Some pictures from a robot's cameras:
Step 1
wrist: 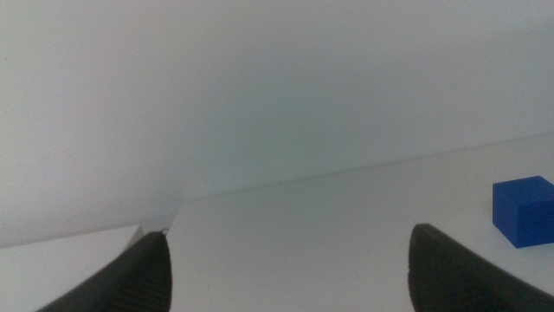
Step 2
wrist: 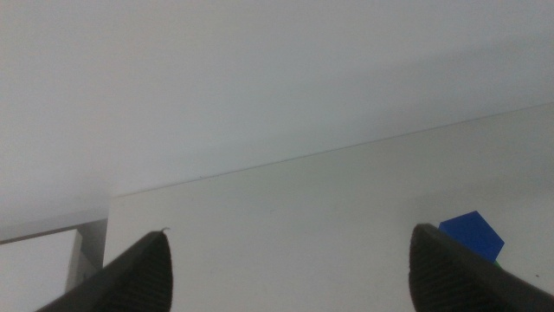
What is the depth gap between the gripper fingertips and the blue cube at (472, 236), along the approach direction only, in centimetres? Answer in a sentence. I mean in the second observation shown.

The blue cube at (472, 236) is 28.2 centimeters ahead.

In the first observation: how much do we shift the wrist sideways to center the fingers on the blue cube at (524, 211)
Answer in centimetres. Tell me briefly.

Best guess: 23.4 centimeters to the right.

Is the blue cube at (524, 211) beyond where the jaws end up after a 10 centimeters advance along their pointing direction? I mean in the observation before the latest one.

yes

